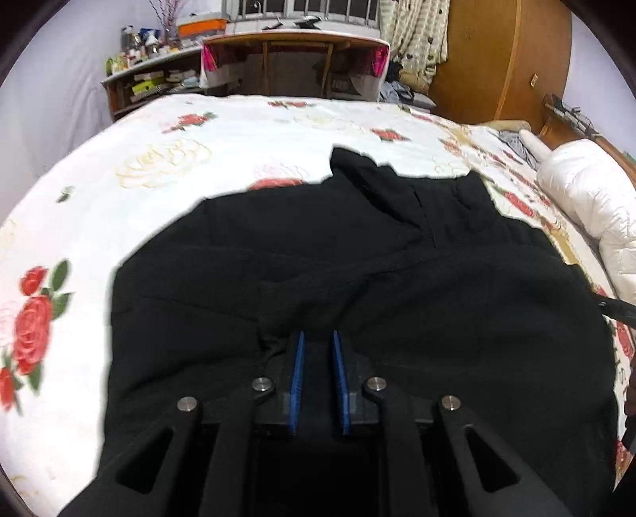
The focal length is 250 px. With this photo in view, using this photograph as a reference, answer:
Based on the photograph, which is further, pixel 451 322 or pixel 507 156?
pixel 507 156

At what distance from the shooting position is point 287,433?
59 mm

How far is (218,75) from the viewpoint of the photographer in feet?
2.680

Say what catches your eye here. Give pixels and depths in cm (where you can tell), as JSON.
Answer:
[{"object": "white duvet roll", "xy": [588, 199]}, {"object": "wooden desk", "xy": [297, 37]}, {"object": "large black garment", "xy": [338, 270], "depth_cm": 14.8}]

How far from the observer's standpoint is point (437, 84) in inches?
45.84

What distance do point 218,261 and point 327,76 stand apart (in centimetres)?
141.1

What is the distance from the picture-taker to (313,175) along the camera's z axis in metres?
0.321

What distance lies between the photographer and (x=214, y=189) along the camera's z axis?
0.280 m

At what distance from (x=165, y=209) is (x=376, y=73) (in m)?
1.016

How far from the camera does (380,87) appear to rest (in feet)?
2.686

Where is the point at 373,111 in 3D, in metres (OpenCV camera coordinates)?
(0.196, -0.544, 0.679)

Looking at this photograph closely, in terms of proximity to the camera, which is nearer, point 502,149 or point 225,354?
point 225,354

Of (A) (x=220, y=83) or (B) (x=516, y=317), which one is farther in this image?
(A) (x=220, y=83)

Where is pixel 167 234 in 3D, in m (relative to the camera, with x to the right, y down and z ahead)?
(-0.105, -0.028, 0.150)

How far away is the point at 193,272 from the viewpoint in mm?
127

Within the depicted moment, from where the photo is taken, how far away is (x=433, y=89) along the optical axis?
122.2 cm

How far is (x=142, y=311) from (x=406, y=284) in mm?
155

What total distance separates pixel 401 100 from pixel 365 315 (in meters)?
1.472
